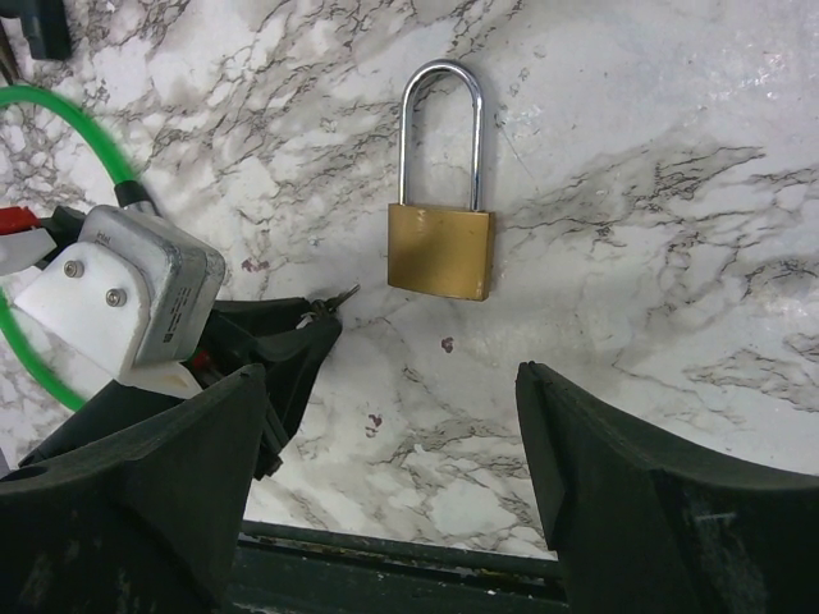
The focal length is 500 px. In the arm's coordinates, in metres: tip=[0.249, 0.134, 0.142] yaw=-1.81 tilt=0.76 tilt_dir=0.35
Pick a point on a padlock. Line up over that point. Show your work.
Padlock: at (439, 246)
Spot straight below the gripper: (519, 289)
Gap right in the image: about -0.037 m
Gap up in the image: about 0.023 m
Image right, in the arm's axes = (cos(yaw), sin(yaw)) = (cos(-1.81), sin(-1.81)) = (-0.237, -0.972)
Image up, in the arm's axes = (-sin(yaw), cos(yaw)) = (0.972, -0.237)
Move = gap right * image right + gap up * image up = -0.037 * (-0.237, -0.972) + 0.023 * (0.972, -0.237) = (0.031, 0.031) m
Goal = tip + move = (0.249, 0.134) + (0.031, 0.031) = (0.280, 0.165) m
Length of the move = sqrt(0.031^2 + 0.031^2) = 0.044 m
Lined up already (within 0.02 m)? 0.044 >= 0.02, so no
